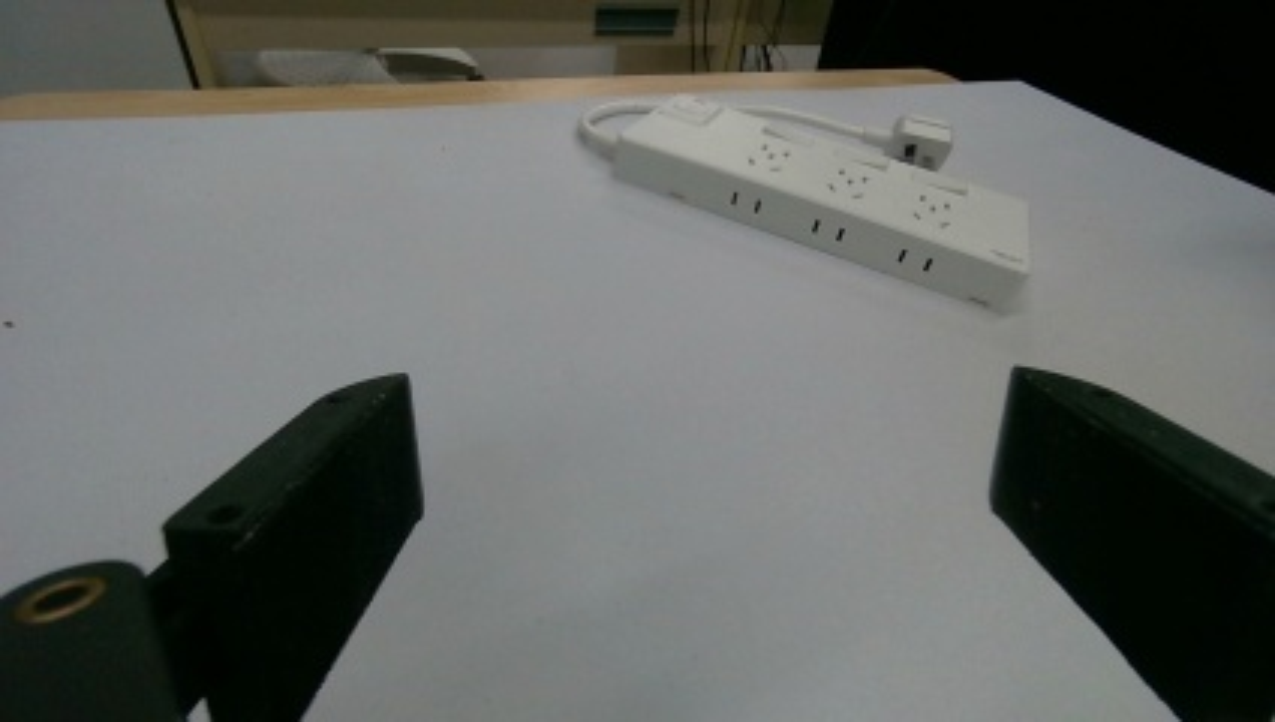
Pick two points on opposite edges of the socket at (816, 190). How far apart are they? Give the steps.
Real span ≈ 21.1 cm
Endpoints: (626, 127), (1025, 260)
Span in the image = √((1025 − 626)² + (260 − 127)²) = 421 px
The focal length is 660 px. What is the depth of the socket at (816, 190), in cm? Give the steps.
Distance from the camera = focal length × real span / span in the image = 660 × 21.1 / 421 = 33.1 cm
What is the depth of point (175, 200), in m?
0.29
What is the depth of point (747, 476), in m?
0.21
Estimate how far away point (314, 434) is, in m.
0.08
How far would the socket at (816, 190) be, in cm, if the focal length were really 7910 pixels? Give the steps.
Distance from the camera = focal length × real span / span in the image = 7910 × 21.1 / 421 = 396.4 cm
